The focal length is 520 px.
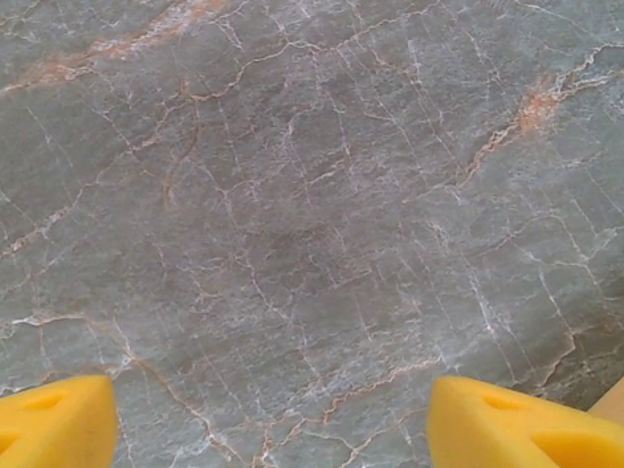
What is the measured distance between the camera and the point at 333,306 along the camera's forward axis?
0.17m

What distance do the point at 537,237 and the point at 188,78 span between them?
0.411ft

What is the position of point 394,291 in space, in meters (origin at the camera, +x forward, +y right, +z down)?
(0.170, 0.026, 0.018)

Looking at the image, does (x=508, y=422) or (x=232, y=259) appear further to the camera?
(x=232, y=259)

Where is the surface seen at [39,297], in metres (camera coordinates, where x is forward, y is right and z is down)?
(0.165, -0.090, 0.021)

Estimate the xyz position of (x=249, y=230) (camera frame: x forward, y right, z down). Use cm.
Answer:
(16.9, -2.1, -0.1)

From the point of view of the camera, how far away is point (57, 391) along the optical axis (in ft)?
0.27

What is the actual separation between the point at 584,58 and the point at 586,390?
0.11 m

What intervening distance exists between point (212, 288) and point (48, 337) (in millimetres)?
57

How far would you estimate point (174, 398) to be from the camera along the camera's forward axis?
166 millimetres

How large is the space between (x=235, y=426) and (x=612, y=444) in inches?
4.63

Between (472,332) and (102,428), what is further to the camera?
(472,332)

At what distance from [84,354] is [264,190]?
80mm

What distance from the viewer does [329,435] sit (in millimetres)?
167

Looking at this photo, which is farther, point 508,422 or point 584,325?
point 584,325

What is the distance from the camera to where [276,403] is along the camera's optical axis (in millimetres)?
167

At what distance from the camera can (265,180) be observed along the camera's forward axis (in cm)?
17.1

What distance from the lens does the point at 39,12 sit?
0.17 m

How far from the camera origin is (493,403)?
8.3cm

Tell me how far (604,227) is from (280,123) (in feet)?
0.36

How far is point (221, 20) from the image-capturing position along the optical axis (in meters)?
0.17
